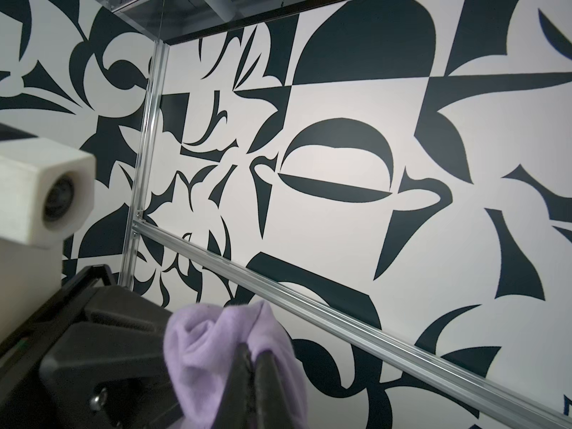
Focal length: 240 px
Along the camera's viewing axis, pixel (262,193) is 20.9in out.
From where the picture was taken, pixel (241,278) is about 20.6in away.
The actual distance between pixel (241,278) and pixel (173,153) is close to 16.5in.
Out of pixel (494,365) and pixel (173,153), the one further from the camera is pixel (173,153).
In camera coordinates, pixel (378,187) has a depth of 16.5in.
